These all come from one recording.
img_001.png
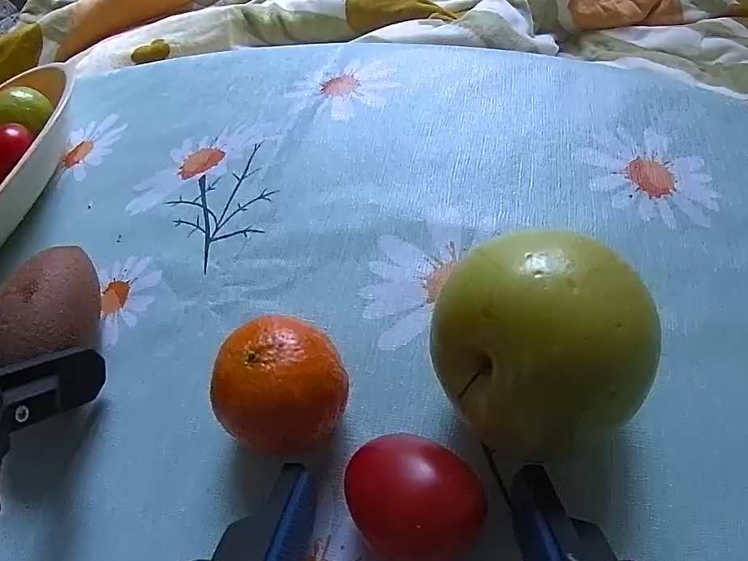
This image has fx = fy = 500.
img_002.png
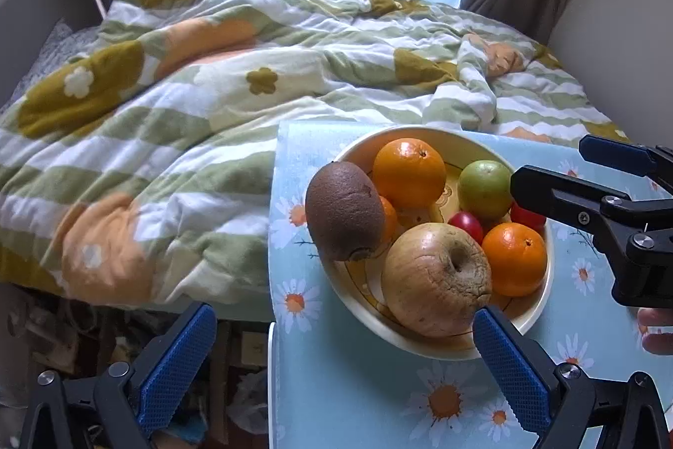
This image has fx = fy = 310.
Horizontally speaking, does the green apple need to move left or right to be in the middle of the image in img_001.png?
Left
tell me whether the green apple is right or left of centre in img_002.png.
Right
